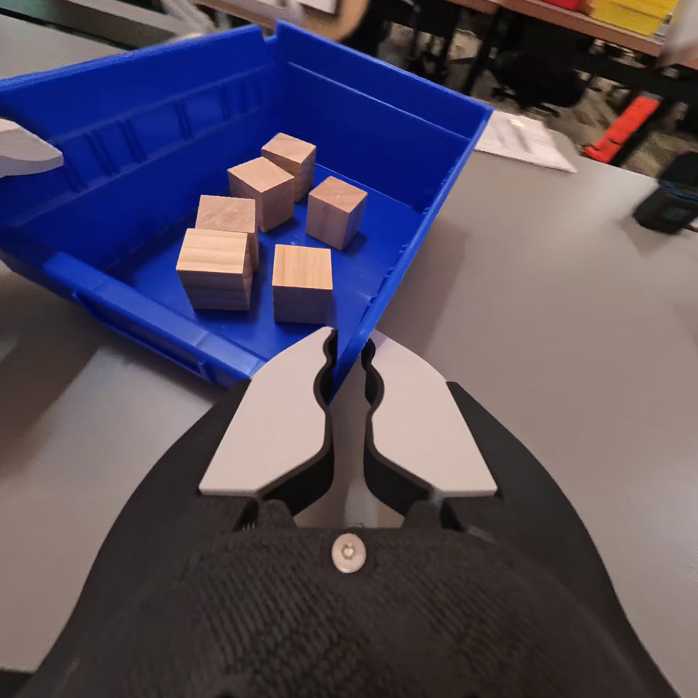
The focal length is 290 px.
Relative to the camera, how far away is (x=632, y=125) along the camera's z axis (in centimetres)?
227.9

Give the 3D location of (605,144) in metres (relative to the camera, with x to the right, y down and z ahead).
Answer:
(2.129, -1.695, 2.428)

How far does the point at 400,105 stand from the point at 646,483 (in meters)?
0.359

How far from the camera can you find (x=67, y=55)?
0.366 m

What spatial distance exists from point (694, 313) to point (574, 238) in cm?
18.4

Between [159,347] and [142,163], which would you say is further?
[142,163]

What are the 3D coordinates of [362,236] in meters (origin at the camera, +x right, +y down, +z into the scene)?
(0.013, -0.109, 0.282)

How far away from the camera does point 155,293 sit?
8.21 inches

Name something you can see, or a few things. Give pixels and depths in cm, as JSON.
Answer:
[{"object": "freestanding cube", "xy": [302, 281], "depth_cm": 18.8}]

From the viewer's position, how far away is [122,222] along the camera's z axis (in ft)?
0.683

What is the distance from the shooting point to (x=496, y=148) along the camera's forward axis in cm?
45.7

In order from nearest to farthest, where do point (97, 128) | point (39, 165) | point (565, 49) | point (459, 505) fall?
point (459, 505) → point (39, 165) → point (97, 128) → point (565, 49)

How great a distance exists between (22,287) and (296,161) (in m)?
0.221

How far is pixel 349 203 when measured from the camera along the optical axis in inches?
9.46

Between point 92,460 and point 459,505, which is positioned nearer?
point 459,505

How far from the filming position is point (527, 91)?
168.1cm

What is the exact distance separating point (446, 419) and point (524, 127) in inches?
26.94

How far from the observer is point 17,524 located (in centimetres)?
13.6
